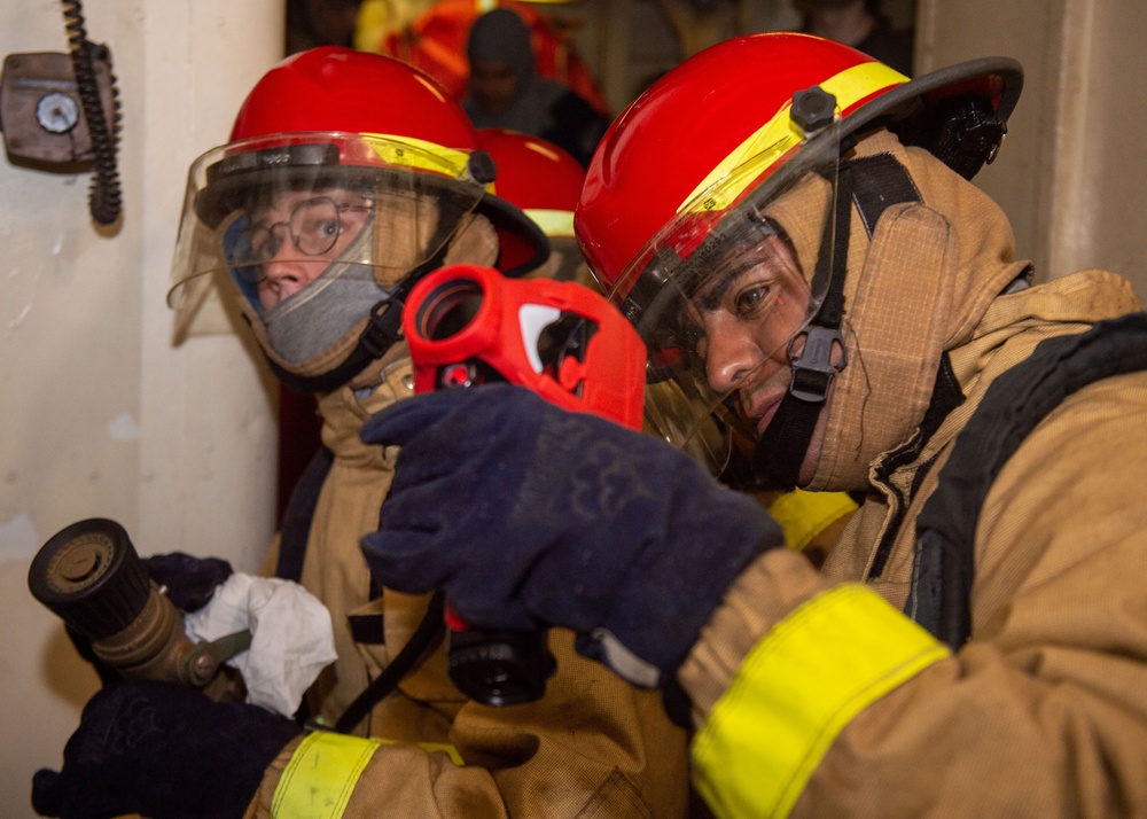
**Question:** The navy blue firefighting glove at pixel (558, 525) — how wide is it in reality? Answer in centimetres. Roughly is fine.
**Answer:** Measured across, the navy blue firefighting glove at pixel (558, 525) comes to 12 centimetres.

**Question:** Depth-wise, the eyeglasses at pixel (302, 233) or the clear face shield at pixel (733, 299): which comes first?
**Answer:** Comparing the eyeglasses at pixel (302, 233) and the clear face shield at pixel (733, 299), the smaller distance from the camera belongs to the clear face shield.

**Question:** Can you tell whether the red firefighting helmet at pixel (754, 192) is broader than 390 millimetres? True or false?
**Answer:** False

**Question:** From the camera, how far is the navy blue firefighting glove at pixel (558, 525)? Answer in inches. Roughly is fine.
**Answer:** The range from the camera to the navy blue firefighting glove at pixel (558, 525) is 29 inches.

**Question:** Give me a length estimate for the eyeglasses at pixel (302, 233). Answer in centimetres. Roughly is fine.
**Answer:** The longest measurement of the eyeglasses at pixel (302, 233) is around 13 centimetres.

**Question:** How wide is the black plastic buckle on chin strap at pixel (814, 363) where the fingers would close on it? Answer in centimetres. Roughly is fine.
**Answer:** Width-wise, the black plastic buckle on chin strap at pixel (814, 363) comes in at 4 centimetres.

